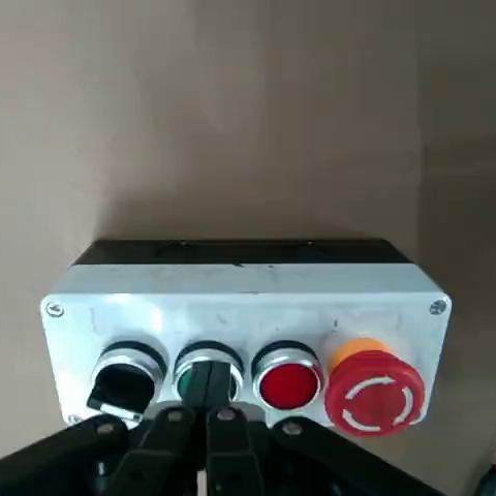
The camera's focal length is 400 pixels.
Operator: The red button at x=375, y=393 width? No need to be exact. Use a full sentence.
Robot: Edge to edge, the red button at x=375, y=393 spans 4 cm.
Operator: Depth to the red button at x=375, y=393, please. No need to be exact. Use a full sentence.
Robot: The red button at x=375, y=393 lies at roughly 15 cm from the camera.
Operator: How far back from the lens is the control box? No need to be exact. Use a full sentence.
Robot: By my estimate, the control box is 17 cm from the camera.
